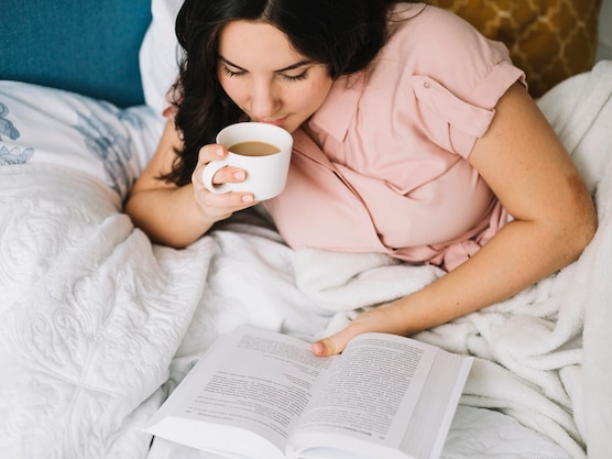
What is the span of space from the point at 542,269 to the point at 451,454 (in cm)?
37

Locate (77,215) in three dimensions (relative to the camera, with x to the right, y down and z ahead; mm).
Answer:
(-414, -26, 1191)

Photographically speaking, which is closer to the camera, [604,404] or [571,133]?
[604,404]

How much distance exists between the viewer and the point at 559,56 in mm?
1479

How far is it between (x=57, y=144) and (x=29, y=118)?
0.24 feet

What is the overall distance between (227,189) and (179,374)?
0.35 m

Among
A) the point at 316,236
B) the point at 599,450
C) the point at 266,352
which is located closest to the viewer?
the point at 599,450

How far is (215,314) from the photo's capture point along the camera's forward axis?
1.23 metres

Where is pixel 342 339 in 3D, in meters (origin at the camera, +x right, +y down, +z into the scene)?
(0.06, 0.19, 1.13)

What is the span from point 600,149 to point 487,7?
1.38 ft

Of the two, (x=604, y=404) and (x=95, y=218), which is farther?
(x=95, y=218)

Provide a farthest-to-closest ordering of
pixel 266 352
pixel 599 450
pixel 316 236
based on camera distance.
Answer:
pixel 316 236 > pixel 266 352 > pixel 599 450

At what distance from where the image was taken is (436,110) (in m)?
1.13

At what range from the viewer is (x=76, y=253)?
44.0 inches

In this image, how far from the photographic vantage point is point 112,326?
107 centimetres

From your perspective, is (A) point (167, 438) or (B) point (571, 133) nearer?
(A) point (167, 438)

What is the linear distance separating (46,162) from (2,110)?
0.13 metres

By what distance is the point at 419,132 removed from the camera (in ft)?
3.91

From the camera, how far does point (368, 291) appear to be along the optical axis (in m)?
1.24

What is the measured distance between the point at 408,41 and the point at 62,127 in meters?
0.70

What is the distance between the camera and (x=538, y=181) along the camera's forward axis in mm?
1101

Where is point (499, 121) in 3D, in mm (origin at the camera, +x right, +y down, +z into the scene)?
(322, -180, 1103)

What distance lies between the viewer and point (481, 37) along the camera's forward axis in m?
1.17
